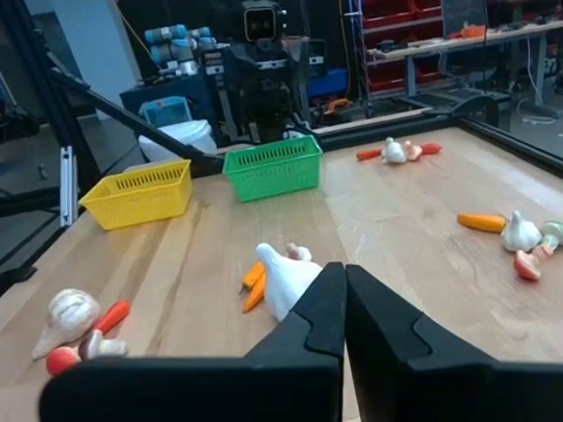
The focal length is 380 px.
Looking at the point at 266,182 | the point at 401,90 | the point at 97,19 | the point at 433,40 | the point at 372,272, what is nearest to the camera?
the point at 372,272

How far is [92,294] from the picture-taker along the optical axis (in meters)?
0.448

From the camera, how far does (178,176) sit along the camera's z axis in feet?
2.213

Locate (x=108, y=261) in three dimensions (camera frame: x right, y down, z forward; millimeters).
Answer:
(-224, 66, 512)

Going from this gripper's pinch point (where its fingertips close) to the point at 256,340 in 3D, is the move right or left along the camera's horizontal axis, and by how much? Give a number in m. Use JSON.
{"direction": "left", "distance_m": 0.040}

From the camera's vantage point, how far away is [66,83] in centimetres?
67.4

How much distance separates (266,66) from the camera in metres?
0.548

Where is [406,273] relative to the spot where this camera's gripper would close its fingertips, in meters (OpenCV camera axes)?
(0.102, 0.042, 0.254)

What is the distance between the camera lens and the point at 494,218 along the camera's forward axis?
38.8 centimetres

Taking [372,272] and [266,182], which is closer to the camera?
[372,272]

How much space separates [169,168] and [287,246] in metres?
0.342

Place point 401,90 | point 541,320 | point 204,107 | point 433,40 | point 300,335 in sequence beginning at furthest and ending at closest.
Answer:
1. point 401,90
2. point 433,40
3. point 204,107
4. point 541,320
5. point 300,335

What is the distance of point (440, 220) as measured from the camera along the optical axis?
0.434 meters

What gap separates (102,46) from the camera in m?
3.955

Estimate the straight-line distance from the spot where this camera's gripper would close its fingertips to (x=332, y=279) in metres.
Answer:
0.018

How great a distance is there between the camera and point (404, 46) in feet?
11.036

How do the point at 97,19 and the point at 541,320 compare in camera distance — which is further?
the point at 97,19

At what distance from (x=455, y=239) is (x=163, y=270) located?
1.105ft

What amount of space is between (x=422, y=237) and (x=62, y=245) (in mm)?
517

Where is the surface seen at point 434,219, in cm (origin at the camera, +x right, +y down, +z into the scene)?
(18.2, 1.0, 43.9)

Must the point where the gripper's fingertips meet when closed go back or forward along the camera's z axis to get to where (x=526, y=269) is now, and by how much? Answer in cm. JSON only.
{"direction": "forward", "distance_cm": 20.3}

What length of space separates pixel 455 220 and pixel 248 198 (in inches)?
12.00

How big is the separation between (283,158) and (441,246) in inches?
13.72

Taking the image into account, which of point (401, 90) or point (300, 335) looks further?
point (401, 90)

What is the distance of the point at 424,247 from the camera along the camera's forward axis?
0.393 m

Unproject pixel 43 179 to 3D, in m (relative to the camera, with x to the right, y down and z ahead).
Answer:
(-2.301, -0.302, 3.876)

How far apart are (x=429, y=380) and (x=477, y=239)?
0.386 m
